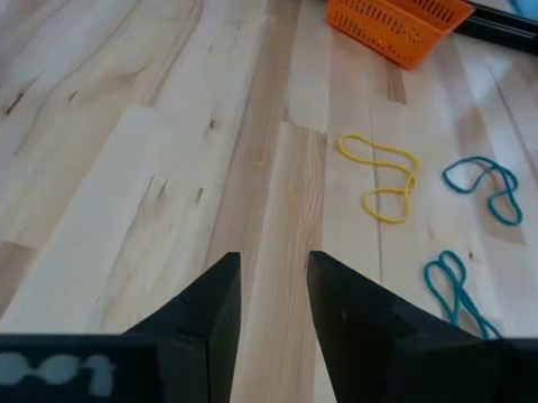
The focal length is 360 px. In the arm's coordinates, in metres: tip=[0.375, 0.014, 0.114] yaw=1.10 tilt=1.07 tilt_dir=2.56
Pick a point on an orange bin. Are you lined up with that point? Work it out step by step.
Orange bin: at (401, 27)
Spot straight below the gripper: (222, 378)
Error right in the image ≈ 0.176 m
Error up in the image ≈ 0.359 m
Image right, in the arm's axes = (cos(yaw), sin(yaw)) = (cos(1.10), sin(1.10)) = (0.454, 0.891)
Image up, in the arm's axes = (-sin(yaw), cos(yaw)) = (-0.891, 0.454)
Move = error right × image right + error up × image up = 0.176 × (0.454, 0.891) + 0.359 × (-0.891, 0.454) = (-0.240, 0.320) m
Target = tip + move = (0.375, 0.014) + (-0.240, 0.320) = (0.135, 0.334) m
Distance to move = √((-0.240)² + 0.320²) = 0.400 m
Lined up (within 0.02 m)? 0.400 ≥ 0.02, so no
